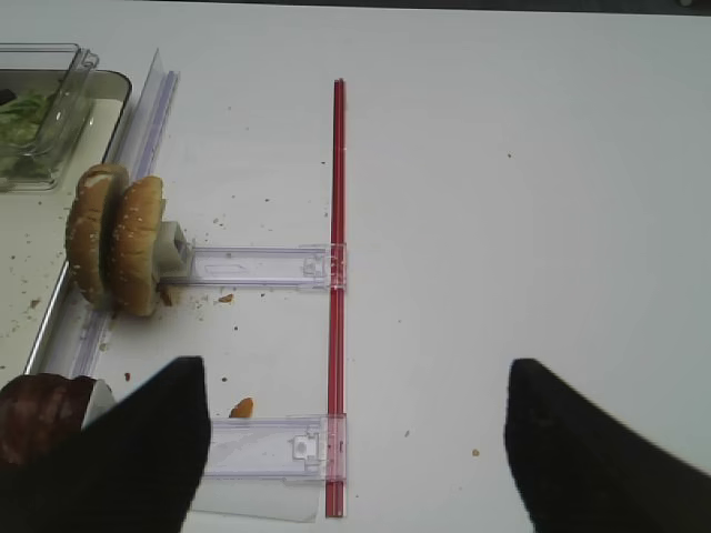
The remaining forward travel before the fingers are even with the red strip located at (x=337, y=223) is 29 centimeters.
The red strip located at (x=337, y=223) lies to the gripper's left.
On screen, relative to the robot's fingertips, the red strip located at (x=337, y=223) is higher.
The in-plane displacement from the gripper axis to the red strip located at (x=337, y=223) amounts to 1 centimeter to the left and 6 centimeters down.
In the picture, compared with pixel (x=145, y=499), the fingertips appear higher.
